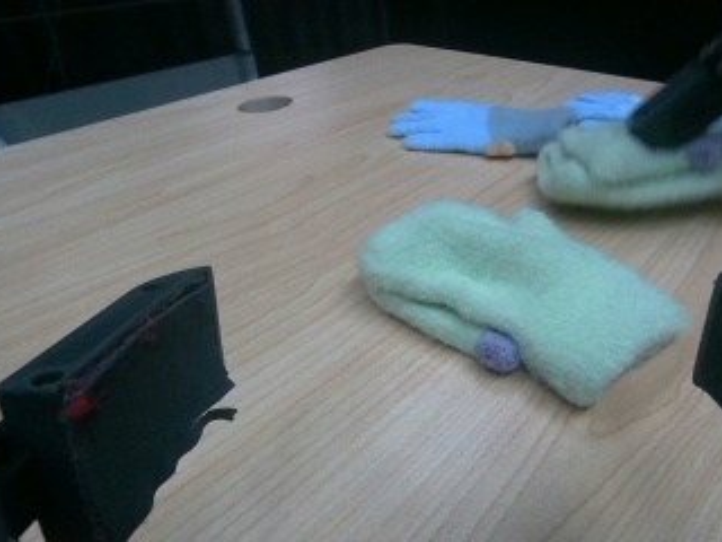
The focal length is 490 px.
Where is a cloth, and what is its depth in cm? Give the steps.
Position in the image: (483, 276)
Endpoints: (390, 224), (643, 358)
Apparent size = sqrt((643 - 390)^2 + (358 - 224)^2) = 286 px
True size: about 10.6 cm
Depth = focal length * true size / apparent size = 490 * 10.6 / 286 = 18.2 cm
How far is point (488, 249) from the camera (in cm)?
19.0
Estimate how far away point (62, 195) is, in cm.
31.1
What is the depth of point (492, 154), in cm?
31.5
